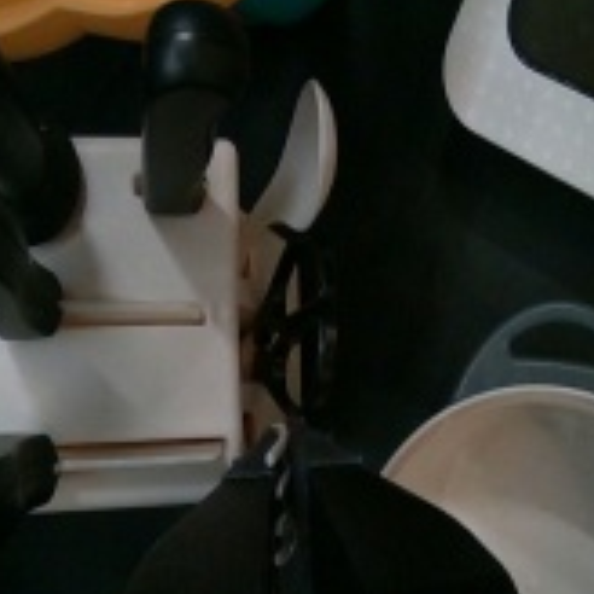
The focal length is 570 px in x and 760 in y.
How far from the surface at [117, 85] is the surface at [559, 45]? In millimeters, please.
The distance is about 202 mm.
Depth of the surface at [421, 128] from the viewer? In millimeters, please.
Approximately 227 mm.
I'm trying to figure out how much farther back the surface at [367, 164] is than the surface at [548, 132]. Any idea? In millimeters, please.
49 mm, approximately.
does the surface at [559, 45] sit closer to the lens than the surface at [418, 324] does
yes
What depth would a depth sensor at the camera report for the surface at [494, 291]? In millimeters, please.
It's 213 mm away.
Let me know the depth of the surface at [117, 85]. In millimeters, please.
It's 289 mm away.
